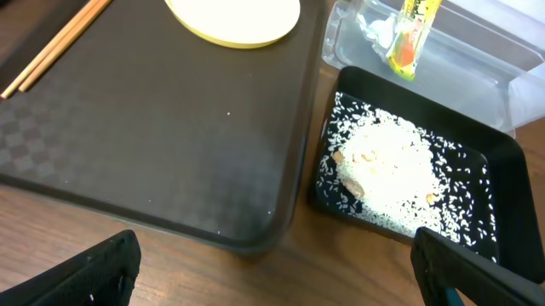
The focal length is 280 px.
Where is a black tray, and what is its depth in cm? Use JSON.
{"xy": [154, 132], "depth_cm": 27.8}
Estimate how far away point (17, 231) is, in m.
0.217
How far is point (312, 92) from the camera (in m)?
0.354
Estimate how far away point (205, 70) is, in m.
0.324
